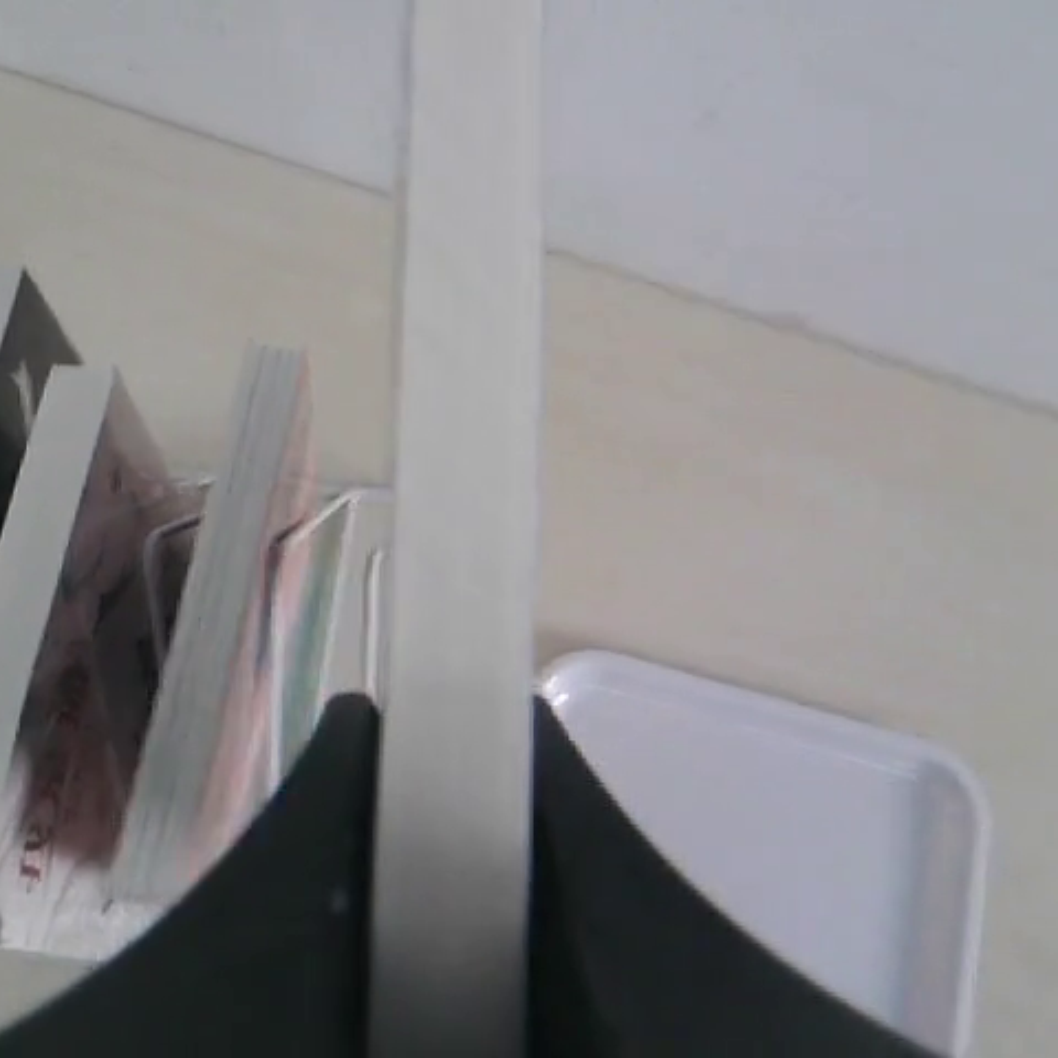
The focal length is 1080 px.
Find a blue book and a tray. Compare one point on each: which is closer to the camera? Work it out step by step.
Blue book: pixel (472, 333), depth ~ 9.1 cm
Tray: pixel (931, 774), depth ~ 44.7 cm
Depths: 9.1 < 44.7
Answer: blue book
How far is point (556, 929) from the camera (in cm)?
7.7
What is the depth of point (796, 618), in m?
0.477
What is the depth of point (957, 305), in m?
0.502
